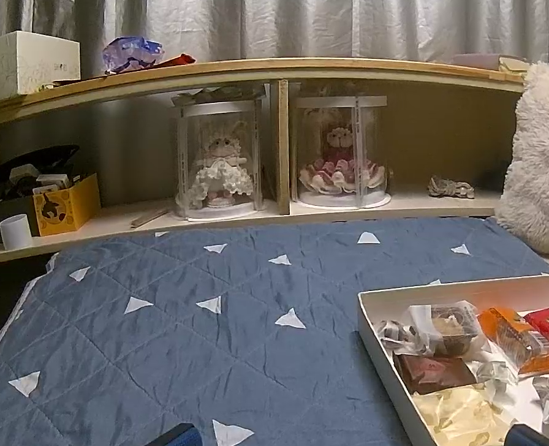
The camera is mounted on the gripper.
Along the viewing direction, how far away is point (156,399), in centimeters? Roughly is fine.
Depth: 41 cm.
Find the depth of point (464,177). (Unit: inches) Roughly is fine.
Point (464,177) sits about 44 in away.
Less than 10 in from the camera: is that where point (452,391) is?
nope
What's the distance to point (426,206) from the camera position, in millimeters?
Depth: 884 mm.
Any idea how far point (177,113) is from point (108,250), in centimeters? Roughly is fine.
approx 27 cm
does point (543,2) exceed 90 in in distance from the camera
nope
